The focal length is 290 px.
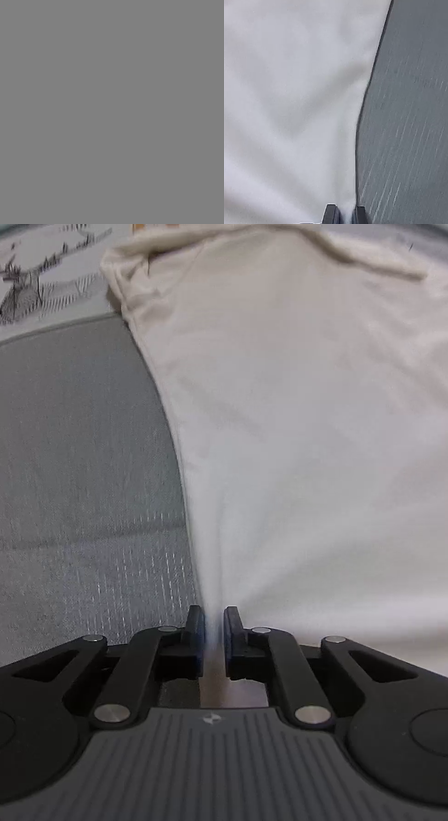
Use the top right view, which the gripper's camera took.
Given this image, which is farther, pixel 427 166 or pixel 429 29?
pixel 429 29

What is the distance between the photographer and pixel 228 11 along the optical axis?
0.792ft

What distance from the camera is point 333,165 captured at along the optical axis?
0.186 meters

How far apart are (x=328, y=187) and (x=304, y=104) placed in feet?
0.196

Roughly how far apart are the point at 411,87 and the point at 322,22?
0.087 m

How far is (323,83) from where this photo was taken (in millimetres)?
208

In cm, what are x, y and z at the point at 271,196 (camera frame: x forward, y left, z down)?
(17.8, 4.1, 5.2)

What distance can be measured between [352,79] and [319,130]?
0.143 ft

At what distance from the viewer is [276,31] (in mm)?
228

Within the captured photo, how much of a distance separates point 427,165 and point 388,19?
12.0 cm

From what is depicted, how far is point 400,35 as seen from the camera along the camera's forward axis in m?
0.222

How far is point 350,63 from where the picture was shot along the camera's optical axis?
0.700ft

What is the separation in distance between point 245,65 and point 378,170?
0.411ft

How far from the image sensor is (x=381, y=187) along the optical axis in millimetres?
181

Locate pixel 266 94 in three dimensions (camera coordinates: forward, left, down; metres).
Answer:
(0.208, 0.050, -0.013)

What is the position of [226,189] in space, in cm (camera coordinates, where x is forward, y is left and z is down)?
(17.9, 7.2, 4.9)

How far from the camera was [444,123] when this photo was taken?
0.193 meters

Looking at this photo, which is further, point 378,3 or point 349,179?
point 378,3

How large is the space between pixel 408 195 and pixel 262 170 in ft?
0.314

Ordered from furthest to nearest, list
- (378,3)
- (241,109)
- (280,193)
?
(378,3) → (241,109) → (280,193)

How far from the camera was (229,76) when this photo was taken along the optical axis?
8.49 inches

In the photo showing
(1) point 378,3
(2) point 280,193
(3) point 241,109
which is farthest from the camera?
(1) point 378,3

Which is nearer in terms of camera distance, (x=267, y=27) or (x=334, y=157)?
(x=334, y=157)
